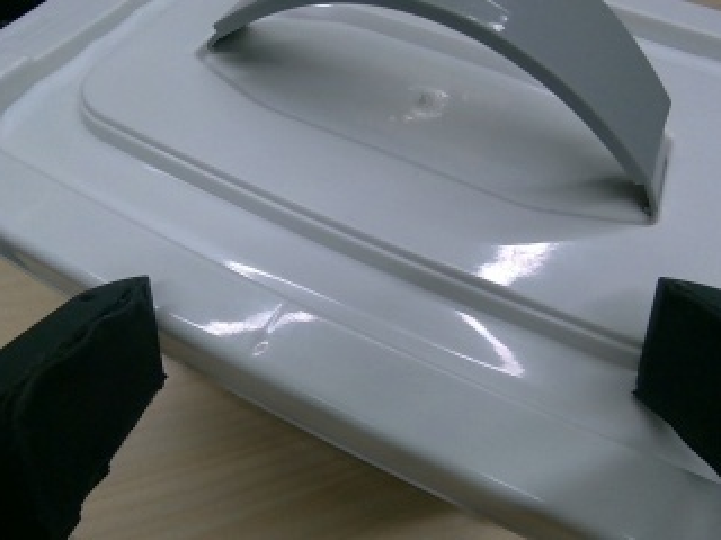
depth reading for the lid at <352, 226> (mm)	116
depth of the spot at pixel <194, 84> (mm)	159
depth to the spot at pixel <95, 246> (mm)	101
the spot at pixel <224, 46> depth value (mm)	169
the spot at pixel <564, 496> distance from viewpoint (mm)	78
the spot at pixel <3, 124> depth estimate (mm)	142
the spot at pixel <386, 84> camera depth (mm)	165
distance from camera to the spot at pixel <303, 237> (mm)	118
